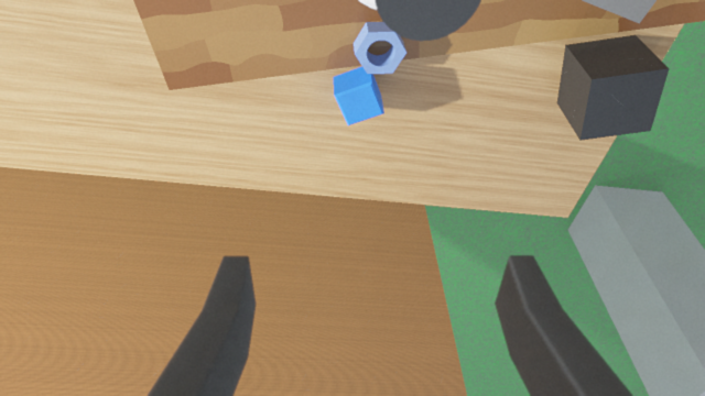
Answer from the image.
In the real scene, the nut near x=383, y=59 and point x=367, y=384 are separated by 42.2 cm, point to point.
In the real scene, the cube near x=358, y=96 and point x=186, y=89 are separated by 10.9 cm, point to point.
In the real scene, point x=17, y=4 and point x=703, y=147 are separated by 178.7 cm, point to point.
In the real scene, point x=268, y=277 and point x=252, y=80 are separated by 41.9 cm, point to point.
Of the cube near x=358, y=96 and point x=675, y=135, the camera is closer to the cube near x=358, y=96.
